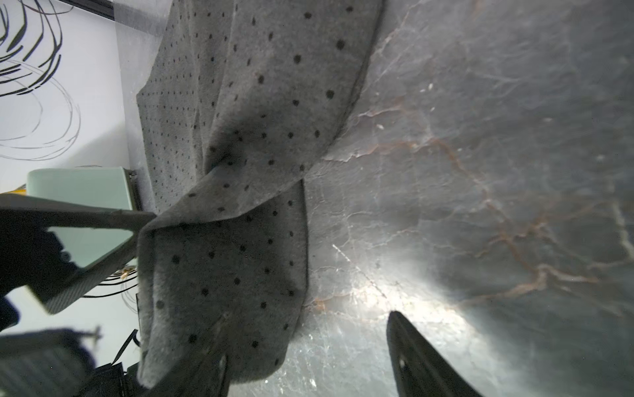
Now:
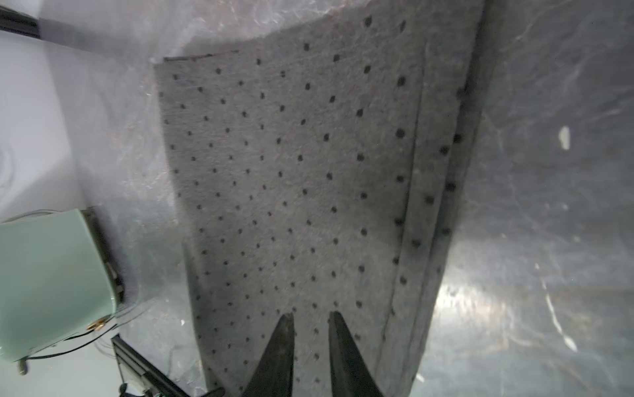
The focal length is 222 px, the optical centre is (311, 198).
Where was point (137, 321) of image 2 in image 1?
hidden
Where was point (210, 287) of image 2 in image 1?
hidden
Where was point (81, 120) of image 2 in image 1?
[133, 85]
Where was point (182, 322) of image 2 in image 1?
hidden
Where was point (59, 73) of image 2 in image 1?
[123, 46]
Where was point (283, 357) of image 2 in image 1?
on the gripper
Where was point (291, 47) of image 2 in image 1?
out of view
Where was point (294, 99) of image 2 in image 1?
out of view
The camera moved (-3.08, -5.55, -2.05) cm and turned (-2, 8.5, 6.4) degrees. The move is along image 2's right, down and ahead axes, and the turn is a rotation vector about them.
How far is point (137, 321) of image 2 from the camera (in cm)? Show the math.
In image 1: hidden, so can't triangulate
Estimated depth: about 46.5 cm
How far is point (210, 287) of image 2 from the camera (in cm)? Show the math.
In image 1: hidden, so can't triangulate
Estimated depth: about 24.3 cm
